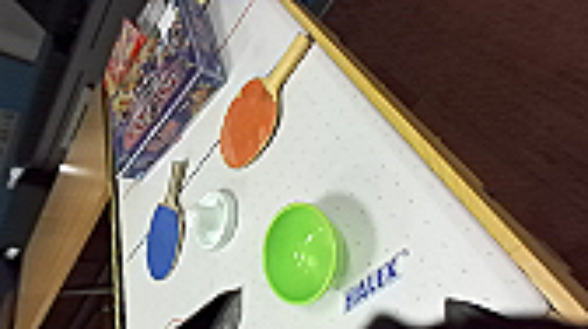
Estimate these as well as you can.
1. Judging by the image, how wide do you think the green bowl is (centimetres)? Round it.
About 9 cm, judging by the image.
